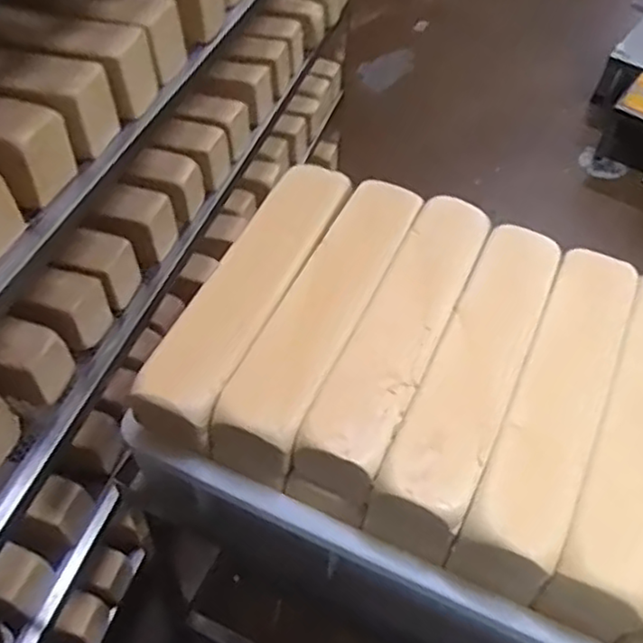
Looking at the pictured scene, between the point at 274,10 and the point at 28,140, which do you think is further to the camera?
the point at 274,10

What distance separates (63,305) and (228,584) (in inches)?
25.14

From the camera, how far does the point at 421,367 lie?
59.6cm

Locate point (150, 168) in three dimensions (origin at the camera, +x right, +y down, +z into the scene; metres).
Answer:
(-0.214, -0.191, 0.841)

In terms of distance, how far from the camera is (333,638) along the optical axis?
1.161 meters

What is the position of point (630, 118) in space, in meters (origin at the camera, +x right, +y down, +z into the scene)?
(0.826, -0.542, 1.800)

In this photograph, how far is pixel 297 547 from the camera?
3.817ft

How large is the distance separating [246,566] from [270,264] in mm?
684

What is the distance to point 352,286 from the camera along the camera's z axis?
650mm

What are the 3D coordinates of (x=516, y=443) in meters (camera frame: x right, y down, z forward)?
(0.161, 0.101, 0.556)

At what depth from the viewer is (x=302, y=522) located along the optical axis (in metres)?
0.586

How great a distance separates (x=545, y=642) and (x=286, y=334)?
13.01 inches

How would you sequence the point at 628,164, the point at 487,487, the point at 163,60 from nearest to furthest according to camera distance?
1. the point at 487,487
2. the point at 163,60
3. the point at 628,164

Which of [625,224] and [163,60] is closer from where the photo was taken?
[163,60]

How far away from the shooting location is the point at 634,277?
671 millimetres

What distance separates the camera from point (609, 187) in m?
1.890

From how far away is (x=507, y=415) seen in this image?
0.571m

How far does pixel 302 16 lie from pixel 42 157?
0.643m

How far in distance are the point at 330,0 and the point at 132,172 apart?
0.556 metres

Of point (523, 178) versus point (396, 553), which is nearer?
point (396, 553)

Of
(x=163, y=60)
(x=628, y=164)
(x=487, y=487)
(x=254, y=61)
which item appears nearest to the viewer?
(x=487, y=487)

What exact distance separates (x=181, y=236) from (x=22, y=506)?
380 mm

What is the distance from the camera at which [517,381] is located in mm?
593
